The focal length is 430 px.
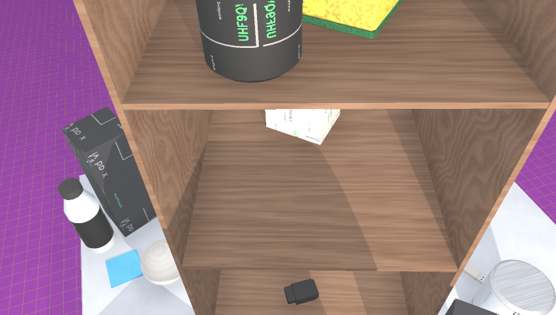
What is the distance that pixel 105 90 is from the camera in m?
2.23

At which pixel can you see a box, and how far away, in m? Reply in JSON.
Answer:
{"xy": [111, 169], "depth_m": 0.611}

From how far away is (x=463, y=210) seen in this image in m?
0.40

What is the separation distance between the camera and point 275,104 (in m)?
0.27

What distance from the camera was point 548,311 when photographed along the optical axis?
0.50 meters

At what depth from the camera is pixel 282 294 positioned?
62.6 centimetres

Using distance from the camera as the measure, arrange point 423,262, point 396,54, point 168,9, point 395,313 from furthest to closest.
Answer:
point 395,313, point 423,262, point 168,9, point 396,54

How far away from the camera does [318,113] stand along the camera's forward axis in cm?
50.8

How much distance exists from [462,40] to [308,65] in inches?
4.73

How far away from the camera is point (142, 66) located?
30.7 cm

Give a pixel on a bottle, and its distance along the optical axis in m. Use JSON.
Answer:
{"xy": [86, 216], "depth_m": 0.624}

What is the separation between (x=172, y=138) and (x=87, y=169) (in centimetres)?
28.5

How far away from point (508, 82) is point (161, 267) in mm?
496

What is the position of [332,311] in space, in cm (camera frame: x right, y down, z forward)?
(7.8, 21.9, 60.7)

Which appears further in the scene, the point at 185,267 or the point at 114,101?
the point at 185,267

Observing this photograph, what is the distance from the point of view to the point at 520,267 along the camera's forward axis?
53.2 centimetres

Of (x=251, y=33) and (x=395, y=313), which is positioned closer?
(x=251, y=33)

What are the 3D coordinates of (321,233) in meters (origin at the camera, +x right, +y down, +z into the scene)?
(0.046, 0.081, 0.451)

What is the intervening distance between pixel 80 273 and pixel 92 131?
43.31 inches

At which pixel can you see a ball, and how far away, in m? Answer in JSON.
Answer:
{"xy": [159, 264], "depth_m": 0.604}

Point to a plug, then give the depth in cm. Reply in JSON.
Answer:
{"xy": [301, 292], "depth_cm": 60.9}
